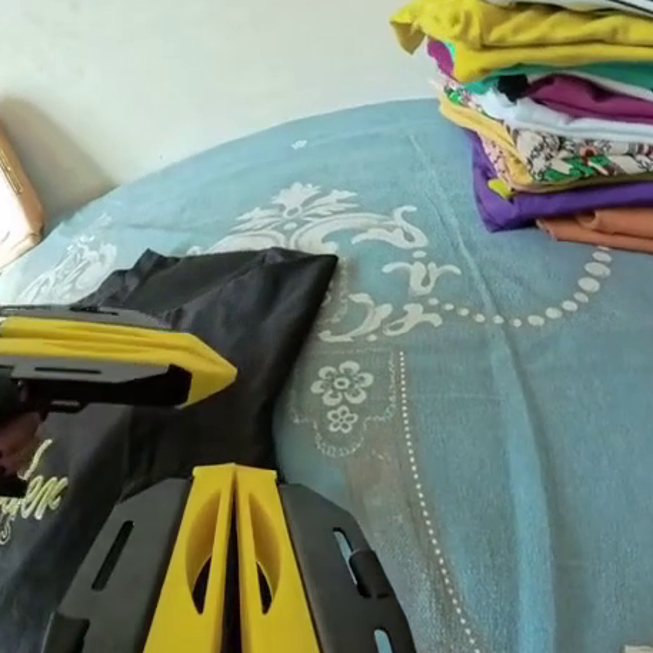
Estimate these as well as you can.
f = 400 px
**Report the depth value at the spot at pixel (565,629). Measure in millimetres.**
111 mm.

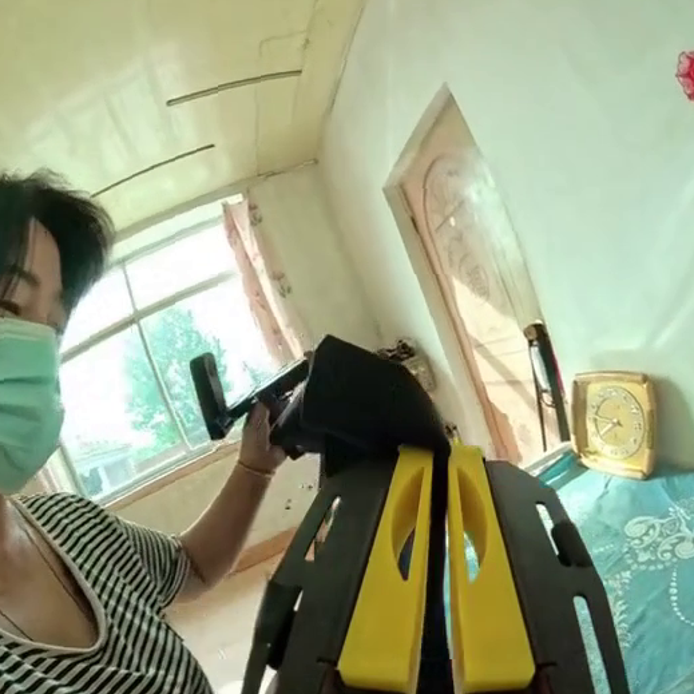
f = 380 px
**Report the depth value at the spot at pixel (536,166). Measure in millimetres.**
1098 mm.

